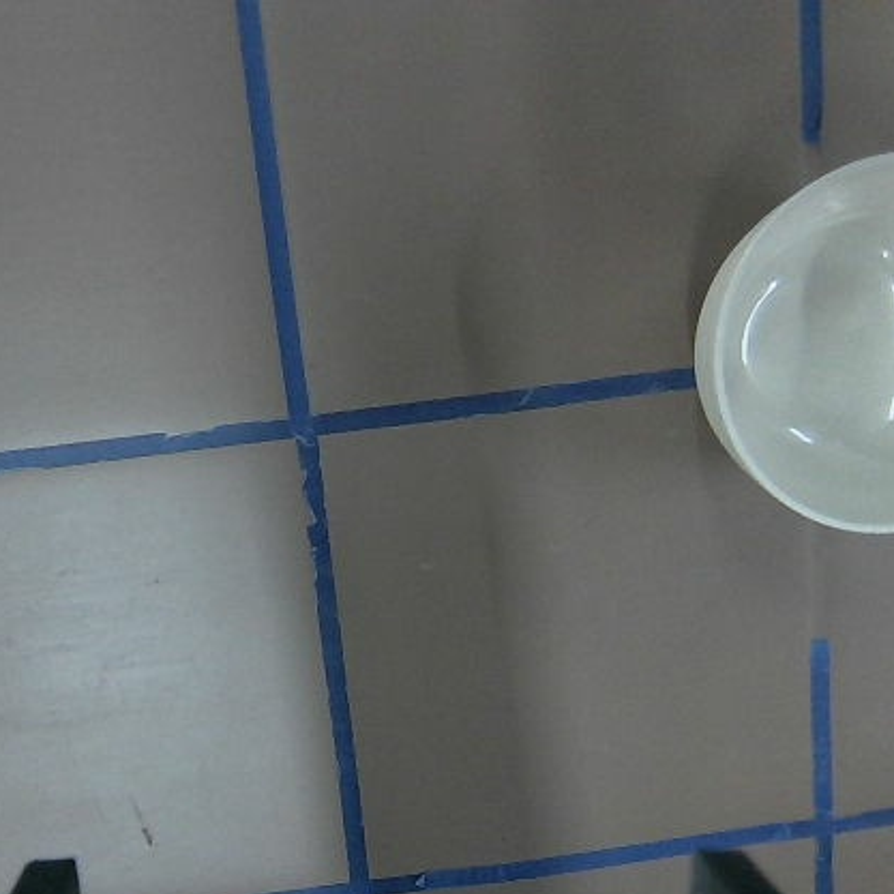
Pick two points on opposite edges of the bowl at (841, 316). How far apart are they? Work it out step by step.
Real size ~ 14.2 cm
Edge pixels: (838, 170), (838, 526)
Size in the image = 526 - 170 = 356 px
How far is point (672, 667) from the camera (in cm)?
49.0
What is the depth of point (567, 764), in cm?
49.7
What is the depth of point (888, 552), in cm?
48.5
